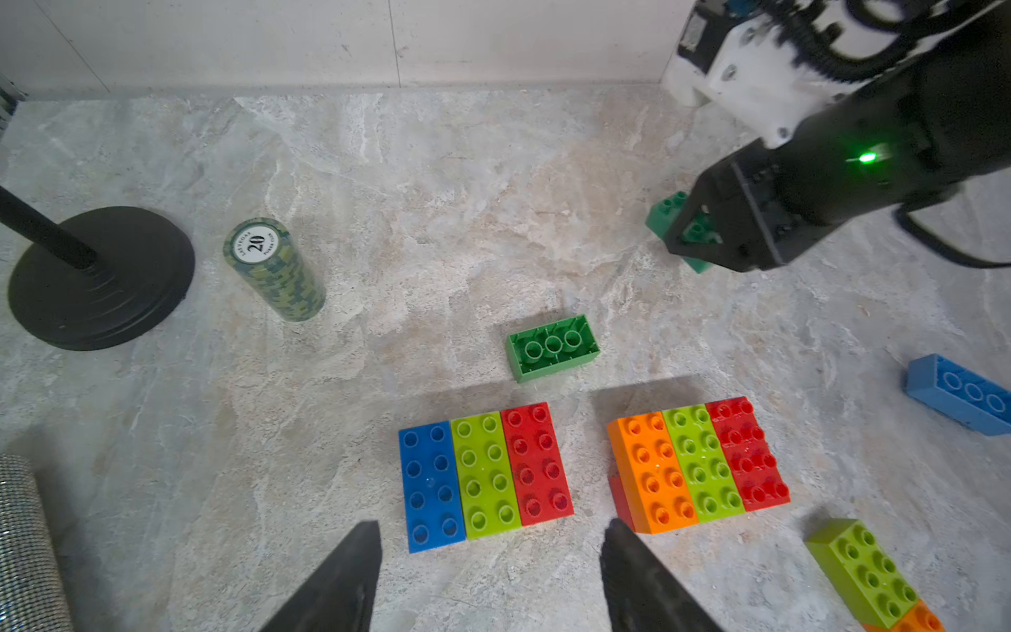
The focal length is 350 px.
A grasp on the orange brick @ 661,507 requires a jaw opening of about 3.6 centimetres.
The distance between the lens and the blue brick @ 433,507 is 19.7 centimetres.
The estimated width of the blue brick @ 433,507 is 3.1 centimetres.
